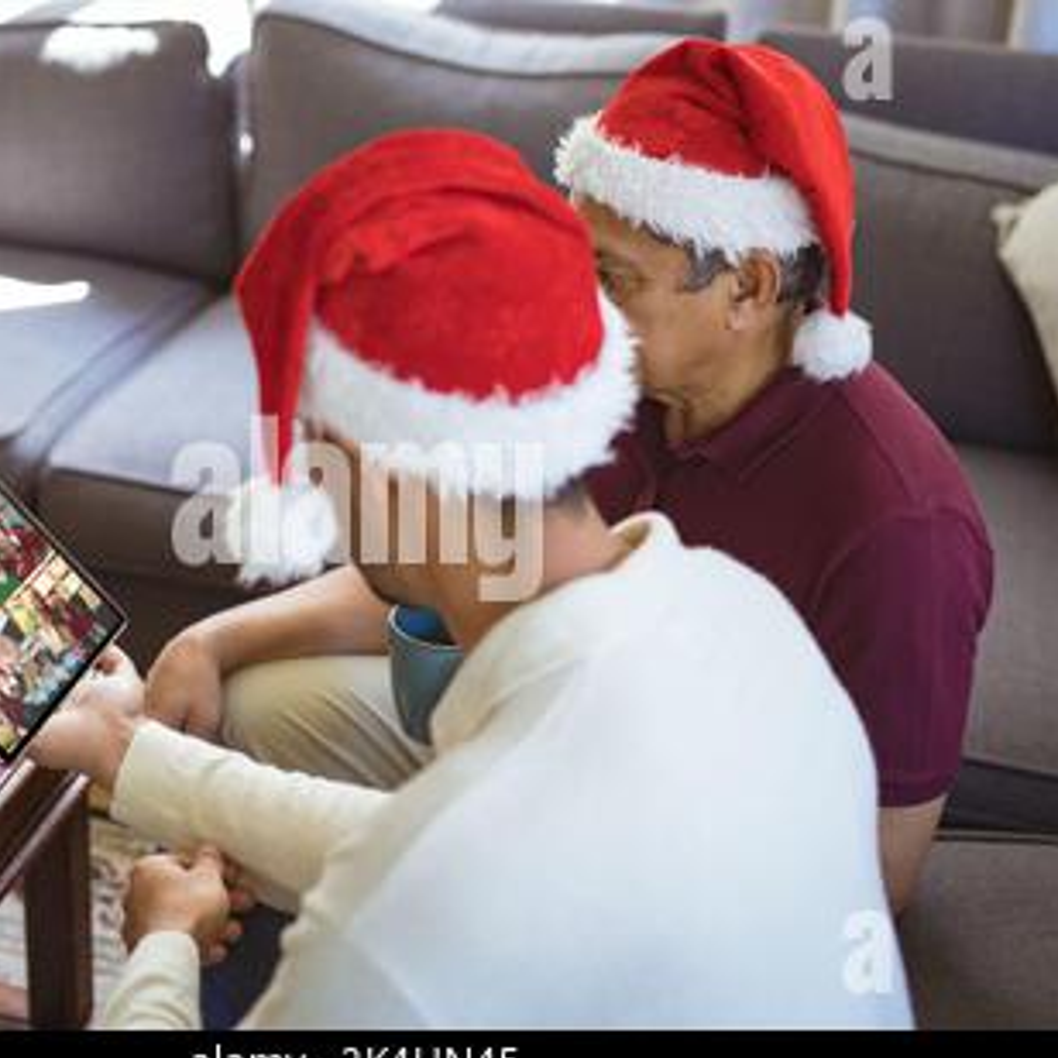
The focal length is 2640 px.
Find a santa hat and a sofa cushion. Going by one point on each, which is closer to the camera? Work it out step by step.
Santa hat: pixel (424, 338), depth: about 186.3 cm
Sofa cushion: pixel (953, 283), depth: about 316.9 cm
Comparison: 186.3 < 316.9
Answer: santa hat
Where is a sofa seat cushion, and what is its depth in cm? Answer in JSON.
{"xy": [152, 448], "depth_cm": 313.0}
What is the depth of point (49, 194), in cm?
363.0
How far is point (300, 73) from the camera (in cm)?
347.7
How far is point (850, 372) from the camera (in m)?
2.371
